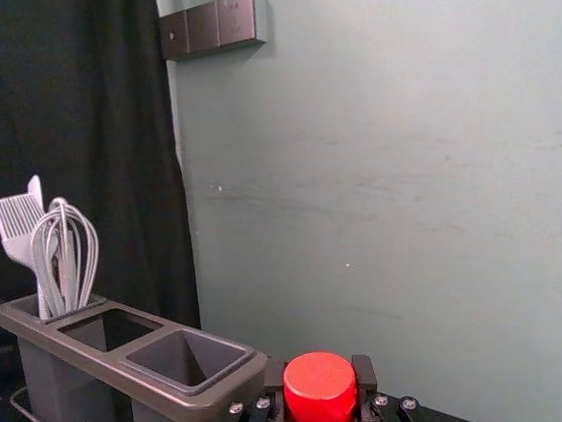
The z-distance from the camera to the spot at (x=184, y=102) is 96.1 centimetres.
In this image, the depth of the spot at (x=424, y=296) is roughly 71.9 centimetres.
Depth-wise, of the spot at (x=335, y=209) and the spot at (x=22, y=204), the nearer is the spot at (x=22, y=204).
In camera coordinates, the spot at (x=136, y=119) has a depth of 93.1 centimetres.
